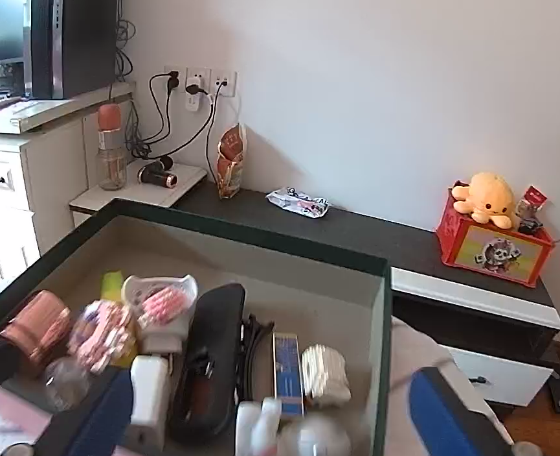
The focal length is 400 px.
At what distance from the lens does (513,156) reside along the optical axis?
43.58 inches

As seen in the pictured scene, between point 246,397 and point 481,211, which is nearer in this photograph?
point 246,397

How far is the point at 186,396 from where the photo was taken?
23.9cm

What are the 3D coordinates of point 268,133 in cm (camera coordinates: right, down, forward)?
(-3.4, -30.4, 126.7)

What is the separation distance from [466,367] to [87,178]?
1.272 m

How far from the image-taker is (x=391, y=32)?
104.5 cm

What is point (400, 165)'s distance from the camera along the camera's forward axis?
3.988 feet

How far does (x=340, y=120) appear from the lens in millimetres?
1198

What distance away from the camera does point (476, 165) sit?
1151 millimetres

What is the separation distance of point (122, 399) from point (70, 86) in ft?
3.820

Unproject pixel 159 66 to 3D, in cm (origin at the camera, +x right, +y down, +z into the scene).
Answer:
(-40.1, -55.4, 123.7)

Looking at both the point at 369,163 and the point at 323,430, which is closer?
the point at 323,430

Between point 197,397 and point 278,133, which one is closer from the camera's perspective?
point 197,397

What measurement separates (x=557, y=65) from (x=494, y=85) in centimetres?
23.9

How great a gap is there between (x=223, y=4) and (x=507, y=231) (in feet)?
3.523

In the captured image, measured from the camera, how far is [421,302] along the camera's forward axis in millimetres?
1039

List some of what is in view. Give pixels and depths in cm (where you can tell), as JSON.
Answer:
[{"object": "round white ball", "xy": [317, 449], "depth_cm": 19.0}, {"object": "blue harmonica box", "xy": [288, 364], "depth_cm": 27.7}, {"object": "tray", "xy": [377, 342]}, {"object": "white bottle", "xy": [261, 429], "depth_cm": 19.4}, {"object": "black case", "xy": [209, 361], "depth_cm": 25.8}]

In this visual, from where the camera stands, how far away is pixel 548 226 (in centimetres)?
116.2
